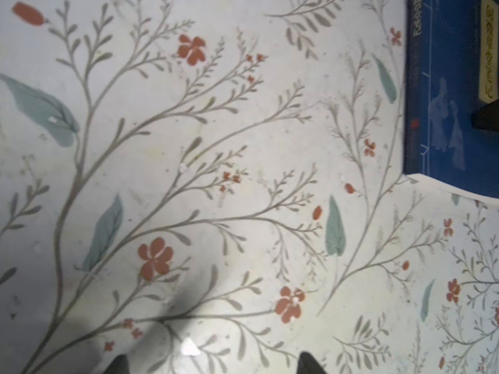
### Is the statement 'the yellow title label seen at [489, 9] is to the left of the gripper, as the camera sees it' true or false?
a) true
b) false
b)

### Would rotating the camera to the right push the yellow title label seen at [489, 9] further from the centre of view?
a) yes
b) no
b)

